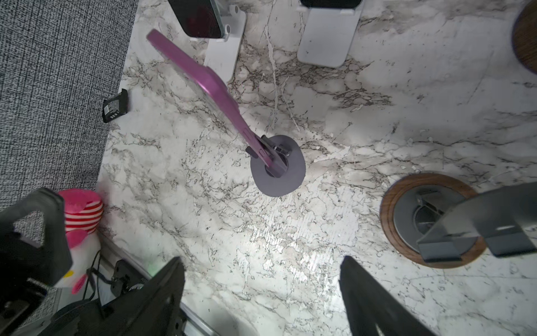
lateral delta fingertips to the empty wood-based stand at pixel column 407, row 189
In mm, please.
Right by 163 mm
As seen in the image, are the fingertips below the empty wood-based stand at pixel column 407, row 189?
Yes
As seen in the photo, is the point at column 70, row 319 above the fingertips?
No
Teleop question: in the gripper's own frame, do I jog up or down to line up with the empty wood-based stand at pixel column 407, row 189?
Down
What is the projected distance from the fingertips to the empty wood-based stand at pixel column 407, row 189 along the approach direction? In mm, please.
Around 116 mm
